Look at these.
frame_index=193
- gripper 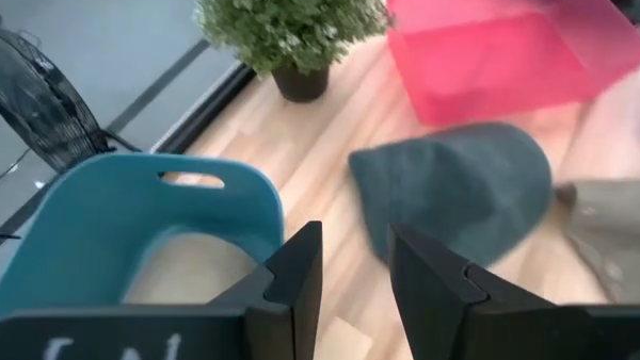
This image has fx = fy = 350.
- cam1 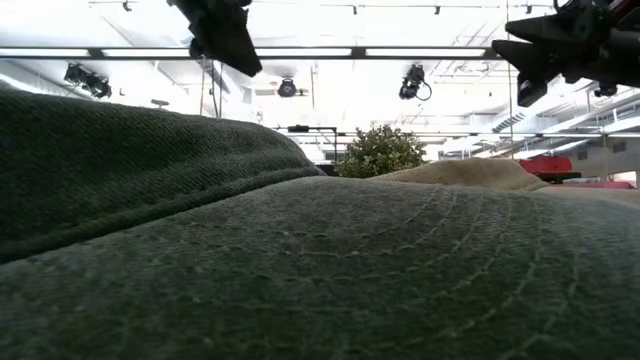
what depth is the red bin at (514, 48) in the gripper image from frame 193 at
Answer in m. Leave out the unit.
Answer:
0.463
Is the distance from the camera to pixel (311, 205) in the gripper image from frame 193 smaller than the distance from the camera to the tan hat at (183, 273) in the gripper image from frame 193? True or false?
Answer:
false
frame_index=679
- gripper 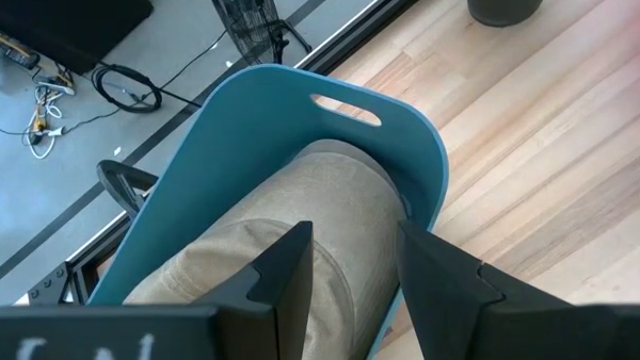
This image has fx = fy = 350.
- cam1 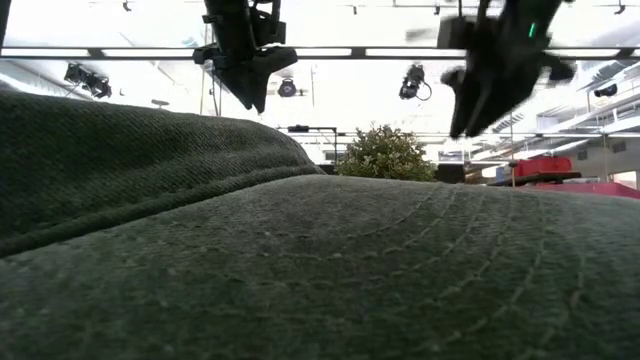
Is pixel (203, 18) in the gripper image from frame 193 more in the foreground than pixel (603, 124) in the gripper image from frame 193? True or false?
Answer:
true
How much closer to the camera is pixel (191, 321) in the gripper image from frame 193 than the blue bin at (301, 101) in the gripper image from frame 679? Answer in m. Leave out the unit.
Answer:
0.234
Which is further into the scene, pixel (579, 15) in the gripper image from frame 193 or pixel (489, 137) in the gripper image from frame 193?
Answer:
pixel (579, 15) in the gripper image from frame 193
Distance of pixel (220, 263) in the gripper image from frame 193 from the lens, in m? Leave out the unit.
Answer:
0.331
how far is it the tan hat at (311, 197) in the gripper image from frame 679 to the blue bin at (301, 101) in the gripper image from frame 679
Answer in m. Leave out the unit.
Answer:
0.076
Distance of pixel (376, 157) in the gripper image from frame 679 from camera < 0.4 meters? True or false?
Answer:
true
